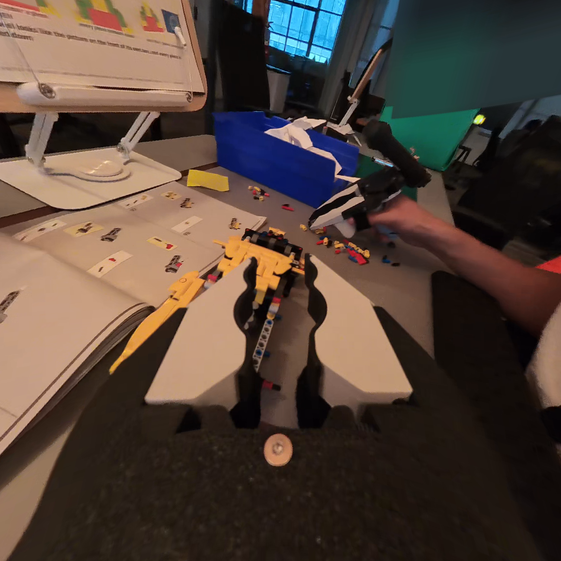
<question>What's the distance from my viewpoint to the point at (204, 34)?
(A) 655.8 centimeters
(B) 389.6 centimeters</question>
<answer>B</answer>
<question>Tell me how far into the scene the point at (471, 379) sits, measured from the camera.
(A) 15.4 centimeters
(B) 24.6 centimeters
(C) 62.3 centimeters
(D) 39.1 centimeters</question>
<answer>B</answer>
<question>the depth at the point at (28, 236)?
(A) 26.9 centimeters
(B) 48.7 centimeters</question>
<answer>A</answer>
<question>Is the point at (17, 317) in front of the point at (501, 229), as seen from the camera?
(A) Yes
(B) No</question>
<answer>A</answer>
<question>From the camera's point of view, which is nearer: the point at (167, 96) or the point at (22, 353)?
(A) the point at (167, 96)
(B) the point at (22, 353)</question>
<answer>B</answer>
